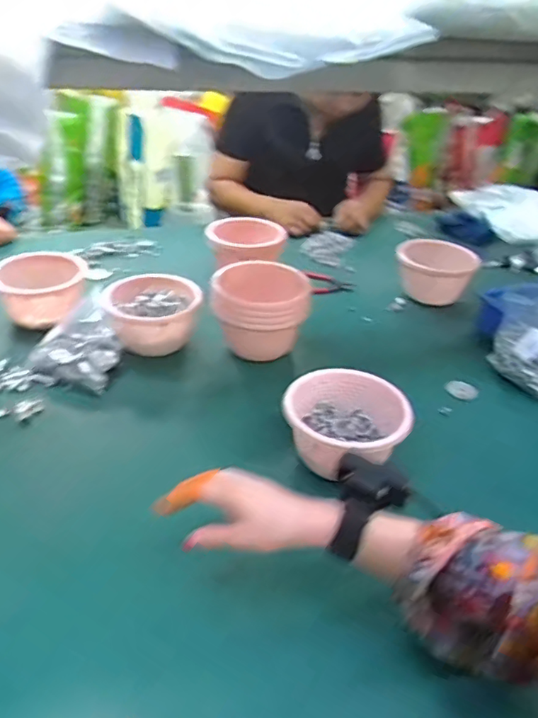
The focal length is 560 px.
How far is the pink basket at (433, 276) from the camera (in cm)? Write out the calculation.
Endpoints: (397, 261), (481, 261)
True size ~ 17.5 cm
Apparent size = 481 - 397 = 84 px
Distance from the camera = focal length * true size / apparent size = 560 * 17.5 / 84 = 116.7 cm
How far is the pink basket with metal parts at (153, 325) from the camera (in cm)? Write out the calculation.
Endpoints: (99, 301), (203, 300)
True size ~ 17.4 cm
Apparent size = sqrt((203 - 99)**2 + (301 - 300)**2) = 104 px
Distance from the camera = focal length * true size / apparent size = 560 * 17.4 / 104 = 93.7 cm
